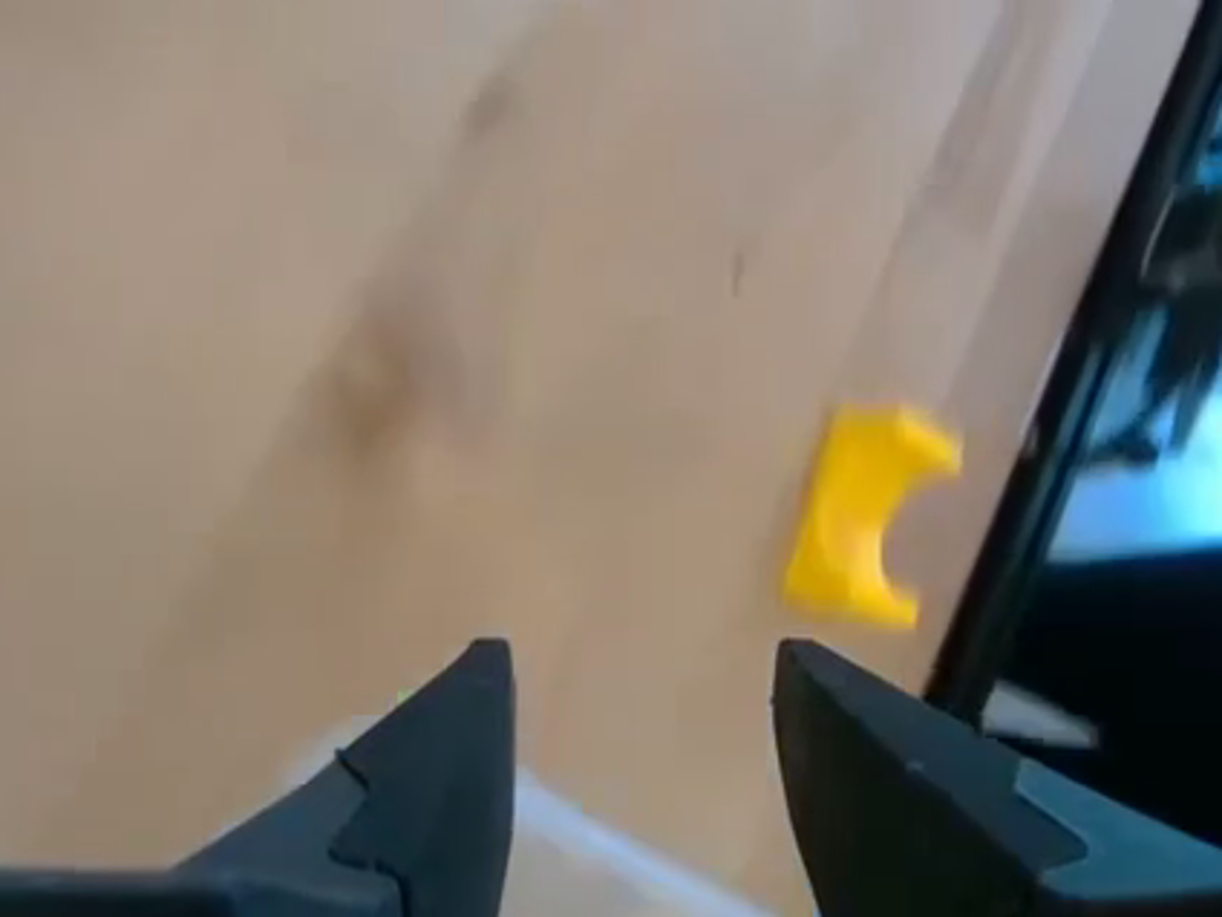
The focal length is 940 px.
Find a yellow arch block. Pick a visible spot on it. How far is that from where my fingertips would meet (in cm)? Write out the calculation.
Where the fingertips would meet: pixel (630, 692), depth ≈ 11.0 cm
Yellow arch block: pixel (871, 511), depth ≈ 29.6 cm
Forward = object depth − fingertip depth = 29.6 − 11.0 = 18.6 cm
Right of the fingertips ≈ 9.4 cm
Down from the fingertips ≈ -2.4 cm
Distance = √(forward² + right² + down²) = √(18.6² + 9.4² + (-2.4)²) = 21.0 cm
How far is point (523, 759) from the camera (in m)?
0.266
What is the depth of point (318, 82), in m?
0.228
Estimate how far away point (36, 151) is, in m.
0.199
